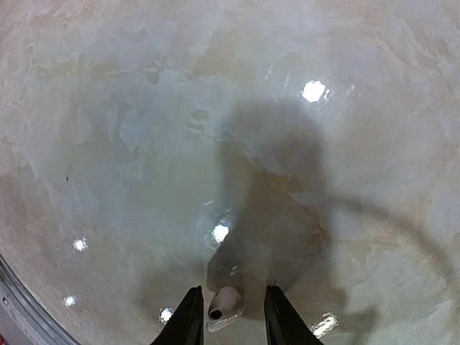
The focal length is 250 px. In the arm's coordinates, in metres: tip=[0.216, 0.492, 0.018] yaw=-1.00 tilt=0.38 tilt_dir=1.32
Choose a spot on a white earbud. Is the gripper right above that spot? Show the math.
White earbud: pixel (224, 302)
Spot straight below the gripper: (233, 297)
Error right in the picture ≈ -0.003 m
Error up in the picture ≈ 0.002 m
Picture right, in the arm's axes = (cos(yaw), sin(yaw)) = (cos(-1.00), sin(-1.00)) = (0.540, -0.841)
Picture up, in the arm's axes = (-sin(yaw), cos(yaw)) = (0.841, 0.540)
Move = error right × picture right + error up × picture up = -0.003 × (0.540, -0.841) + 0.002 × (0.841, 0.540) = (0.000, 0.004) m
Goal = tip + move = (0.216, 0.492) + (0.000, 0.004) = (0.216, 0.496) m
Length of the move = √(0.000² + 0.004²) = 0.004 m
Lined up (within 0.02 m)? 0.004 < 0.02, so yes
